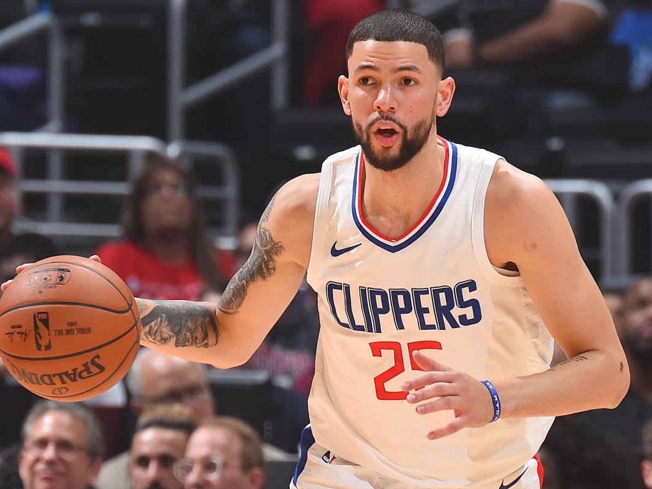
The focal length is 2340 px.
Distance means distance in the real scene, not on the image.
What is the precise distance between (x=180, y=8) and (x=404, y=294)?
36.1ft

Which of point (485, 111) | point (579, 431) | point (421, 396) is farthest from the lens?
point (485, 111)

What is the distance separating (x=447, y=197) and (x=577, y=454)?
17.3ft

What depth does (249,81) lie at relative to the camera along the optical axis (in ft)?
64.0

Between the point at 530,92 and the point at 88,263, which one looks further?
the point at 530,92

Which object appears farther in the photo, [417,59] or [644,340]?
[644,340]

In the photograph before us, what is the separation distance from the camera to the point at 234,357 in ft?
25.3

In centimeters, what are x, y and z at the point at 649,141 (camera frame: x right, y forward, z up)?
(239, 1723, 76)

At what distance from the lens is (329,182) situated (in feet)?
24.0

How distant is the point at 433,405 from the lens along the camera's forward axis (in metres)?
5.77

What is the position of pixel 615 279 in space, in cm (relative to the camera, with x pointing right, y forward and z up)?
(191, 1545, -23)

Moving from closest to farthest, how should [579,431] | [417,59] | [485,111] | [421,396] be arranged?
[421,396]
[417,59]
[579,431]
[485,111]

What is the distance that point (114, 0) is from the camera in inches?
712

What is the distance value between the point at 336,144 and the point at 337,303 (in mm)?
10260

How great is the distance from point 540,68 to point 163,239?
13.1ft

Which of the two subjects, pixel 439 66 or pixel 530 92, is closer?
pixel 439 66

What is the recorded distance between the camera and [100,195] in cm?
1869

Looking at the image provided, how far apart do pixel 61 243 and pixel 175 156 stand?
4.80 ft

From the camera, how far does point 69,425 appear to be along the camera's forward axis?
437 inches

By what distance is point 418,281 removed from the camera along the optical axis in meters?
6.86

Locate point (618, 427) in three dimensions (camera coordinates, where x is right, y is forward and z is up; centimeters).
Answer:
(168, 1336, -105)

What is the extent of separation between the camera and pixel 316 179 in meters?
7.42

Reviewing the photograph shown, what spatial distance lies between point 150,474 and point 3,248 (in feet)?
12.8
